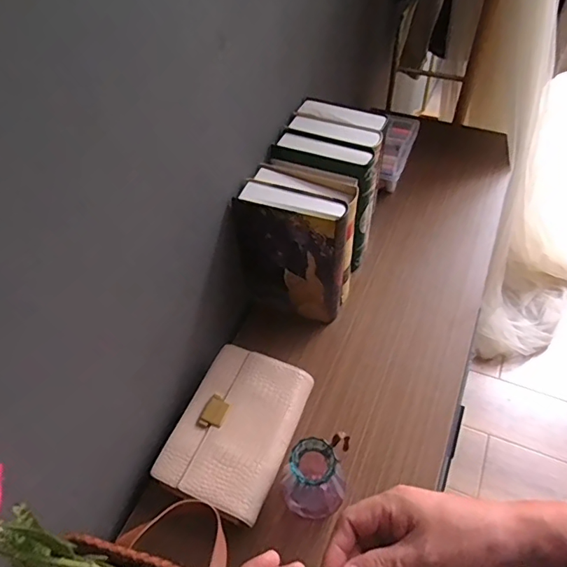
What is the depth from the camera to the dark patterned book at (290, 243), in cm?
82.0
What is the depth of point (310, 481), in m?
0.613
